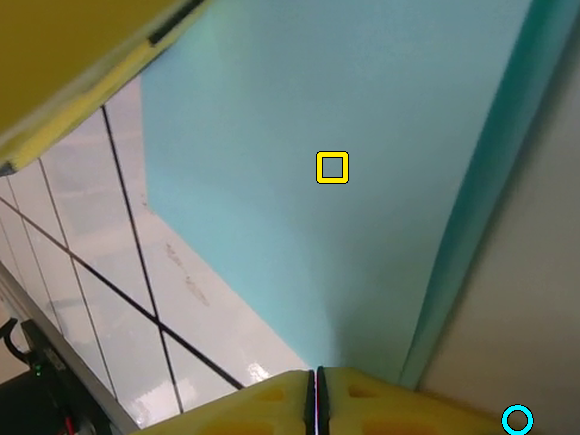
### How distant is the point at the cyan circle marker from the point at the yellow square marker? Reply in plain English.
Somewhere around 47 millimeters.

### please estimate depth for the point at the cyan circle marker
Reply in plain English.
It's roughly 67 millimeters from the lens.

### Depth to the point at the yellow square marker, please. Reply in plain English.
Its depth is about 78 millimeters.

